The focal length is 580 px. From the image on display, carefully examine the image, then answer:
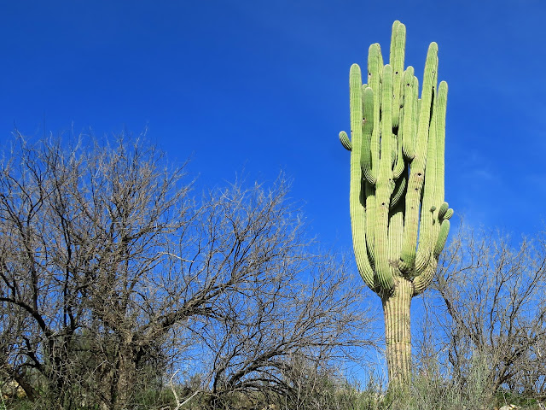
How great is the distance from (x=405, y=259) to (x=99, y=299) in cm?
591

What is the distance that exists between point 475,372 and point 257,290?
11.2 feet

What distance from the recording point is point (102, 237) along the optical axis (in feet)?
29.6

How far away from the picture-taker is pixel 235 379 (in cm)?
902

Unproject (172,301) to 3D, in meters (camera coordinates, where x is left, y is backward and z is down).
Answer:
(1.55, -8.95, 1.49)

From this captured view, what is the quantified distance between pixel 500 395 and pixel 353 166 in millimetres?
5454

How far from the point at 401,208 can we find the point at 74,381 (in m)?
7.24

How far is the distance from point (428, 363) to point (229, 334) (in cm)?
298

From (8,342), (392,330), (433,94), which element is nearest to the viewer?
(8,342)

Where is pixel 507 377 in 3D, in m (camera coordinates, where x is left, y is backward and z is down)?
(-4.72, -11.69, 3.47)

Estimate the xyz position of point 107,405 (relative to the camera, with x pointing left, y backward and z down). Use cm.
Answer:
(246, -860, 297)

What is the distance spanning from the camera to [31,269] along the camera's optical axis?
336 inches

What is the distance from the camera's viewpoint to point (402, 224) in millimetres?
12031

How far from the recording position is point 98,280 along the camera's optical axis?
866 centimetres

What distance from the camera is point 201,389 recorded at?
8594 mm

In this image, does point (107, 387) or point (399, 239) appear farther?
point (399, 239)

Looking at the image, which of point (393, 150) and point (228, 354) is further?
point (393, 150)

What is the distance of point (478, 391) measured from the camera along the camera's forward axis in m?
8.07

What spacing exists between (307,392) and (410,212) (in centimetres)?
478

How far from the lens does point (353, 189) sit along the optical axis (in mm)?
12430

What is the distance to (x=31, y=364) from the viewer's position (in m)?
8.84

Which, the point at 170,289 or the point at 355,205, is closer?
the point at 170,289

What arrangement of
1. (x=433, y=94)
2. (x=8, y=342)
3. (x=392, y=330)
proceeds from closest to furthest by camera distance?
(x=8, y=342) → (x=392, y=330) → (x=433, y=94)
